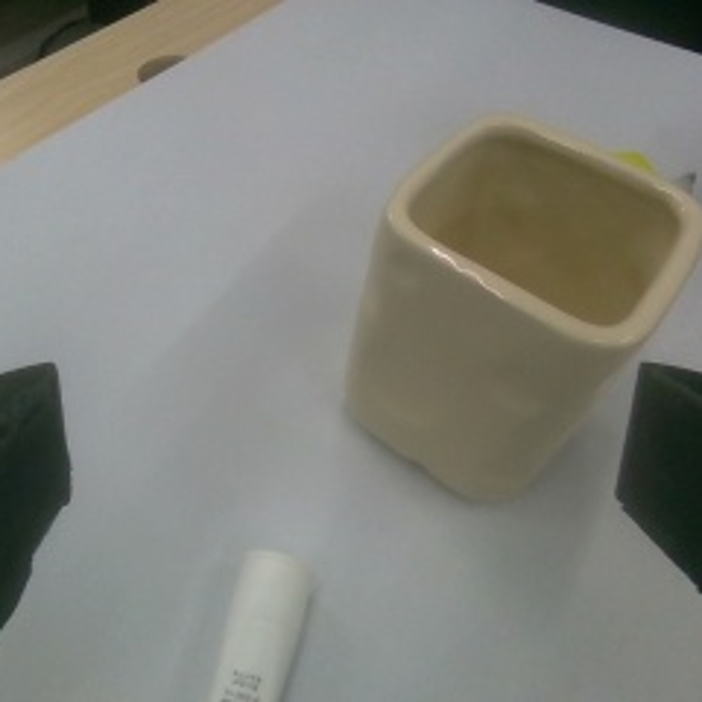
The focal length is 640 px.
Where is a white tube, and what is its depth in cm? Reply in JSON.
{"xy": [276, 580], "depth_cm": 20.3}
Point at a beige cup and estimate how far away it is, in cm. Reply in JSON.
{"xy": [539, 241], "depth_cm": 23.7}
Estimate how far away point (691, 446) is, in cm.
8.0
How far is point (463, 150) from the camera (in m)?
0.208
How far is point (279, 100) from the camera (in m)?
0.404
